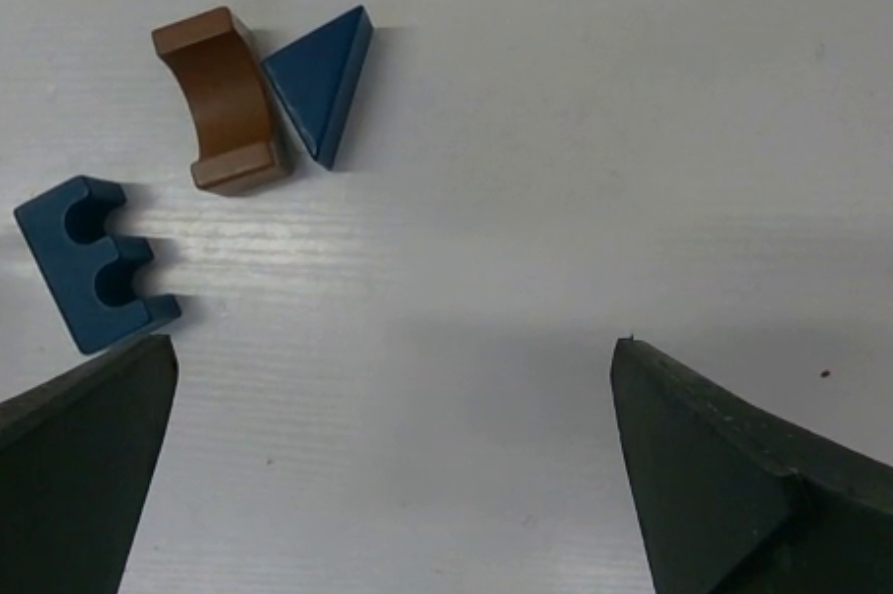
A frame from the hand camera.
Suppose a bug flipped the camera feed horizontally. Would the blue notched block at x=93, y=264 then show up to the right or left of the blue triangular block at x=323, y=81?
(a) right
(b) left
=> (a)
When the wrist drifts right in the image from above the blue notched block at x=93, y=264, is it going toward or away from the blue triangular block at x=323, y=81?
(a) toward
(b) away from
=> (a)
